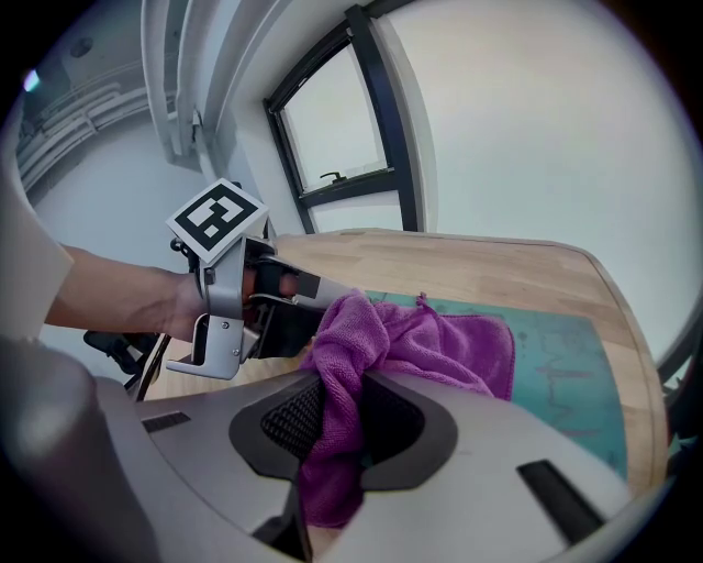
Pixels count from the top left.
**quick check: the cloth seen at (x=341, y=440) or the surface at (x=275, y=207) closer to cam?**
The cloth seen at (x=341, y=440).

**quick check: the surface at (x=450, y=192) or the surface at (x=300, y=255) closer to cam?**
The surface at (x=300, y=255).

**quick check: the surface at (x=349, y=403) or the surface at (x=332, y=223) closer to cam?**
The surface at (x=349, y=403).

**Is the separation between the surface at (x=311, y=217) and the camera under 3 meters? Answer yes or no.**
Yes.

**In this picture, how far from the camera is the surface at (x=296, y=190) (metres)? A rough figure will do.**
Roughly 1.19 meters.

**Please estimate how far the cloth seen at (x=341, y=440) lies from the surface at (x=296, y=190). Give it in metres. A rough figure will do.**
Roughly 1.48 meters.

